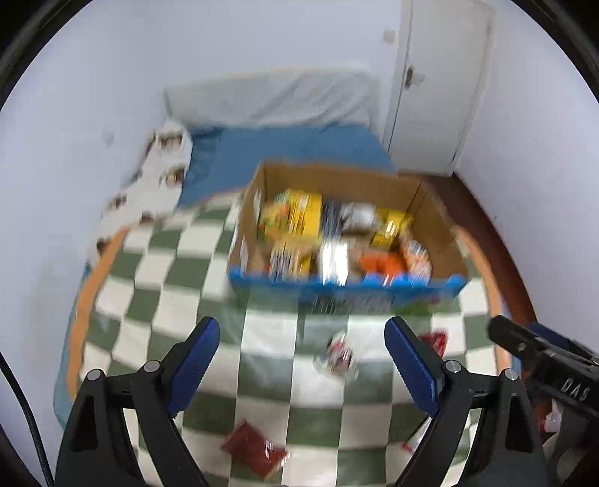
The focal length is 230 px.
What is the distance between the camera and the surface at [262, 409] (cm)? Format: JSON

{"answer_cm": 27.7}

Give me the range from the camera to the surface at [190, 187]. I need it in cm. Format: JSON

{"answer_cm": 109.6}

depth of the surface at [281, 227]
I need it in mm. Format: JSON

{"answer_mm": 406}

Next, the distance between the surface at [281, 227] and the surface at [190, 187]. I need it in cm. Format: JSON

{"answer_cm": 94.1}

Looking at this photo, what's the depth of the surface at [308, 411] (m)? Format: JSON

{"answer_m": 0.281}

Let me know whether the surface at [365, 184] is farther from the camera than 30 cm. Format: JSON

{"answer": true}

